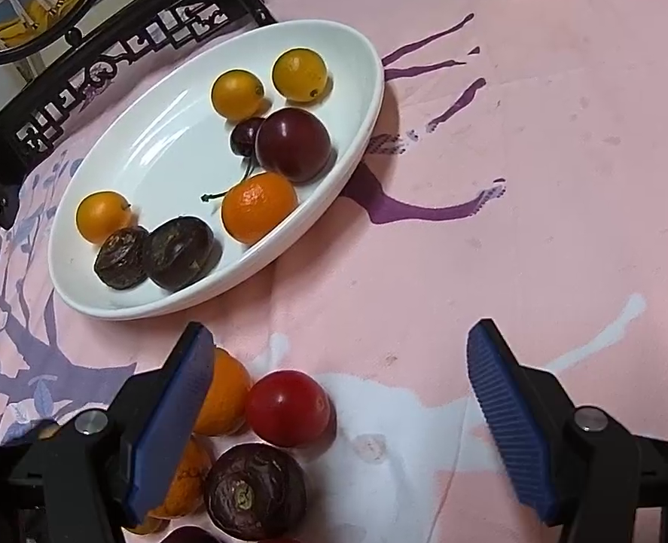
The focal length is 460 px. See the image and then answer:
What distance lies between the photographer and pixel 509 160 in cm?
21.0

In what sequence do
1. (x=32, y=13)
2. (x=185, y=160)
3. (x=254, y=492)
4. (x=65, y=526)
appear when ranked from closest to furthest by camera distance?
1. (x=65, y=526)
2. (x=254, y=492)
3. (x=185, y=160)
4. (x=32, y=13)

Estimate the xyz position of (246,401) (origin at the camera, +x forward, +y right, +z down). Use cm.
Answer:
(17.6, -3.4, 5.1)

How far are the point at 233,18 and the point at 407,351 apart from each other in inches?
16.67

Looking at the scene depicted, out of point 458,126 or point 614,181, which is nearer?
point 614,181

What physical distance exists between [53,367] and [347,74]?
0.276 metres

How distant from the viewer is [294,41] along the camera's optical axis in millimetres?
318

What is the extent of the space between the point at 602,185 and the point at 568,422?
0.468 ft

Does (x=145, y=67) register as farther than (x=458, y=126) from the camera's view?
Yes

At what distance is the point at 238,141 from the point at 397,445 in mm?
192

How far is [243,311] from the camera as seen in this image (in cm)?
22.8

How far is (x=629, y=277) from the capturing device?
155mm

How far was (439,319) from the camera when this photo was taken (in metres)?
0.185

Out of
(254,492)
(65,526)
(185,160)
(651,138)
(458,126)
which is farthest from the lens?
(185,160)

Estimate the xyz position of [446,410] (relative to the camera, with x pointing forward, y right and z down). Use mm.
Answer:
(163, 41, 52)

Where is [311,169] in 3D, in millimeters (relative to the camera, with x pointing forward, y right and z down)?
(237, -12, -53)

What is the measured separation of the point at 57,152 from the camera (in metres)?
0.469

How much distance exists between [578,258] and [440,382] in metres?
0.074

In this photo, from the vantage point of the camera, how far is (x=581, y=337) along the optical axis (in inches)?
6.05

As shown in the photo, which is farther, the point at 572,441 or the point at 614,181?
the point at 614,181

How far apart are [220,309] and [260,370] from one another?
0.046 metres

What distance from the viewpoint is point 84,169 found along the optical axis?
33.3 centimetres

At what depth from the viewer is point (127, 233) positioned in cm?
25.8
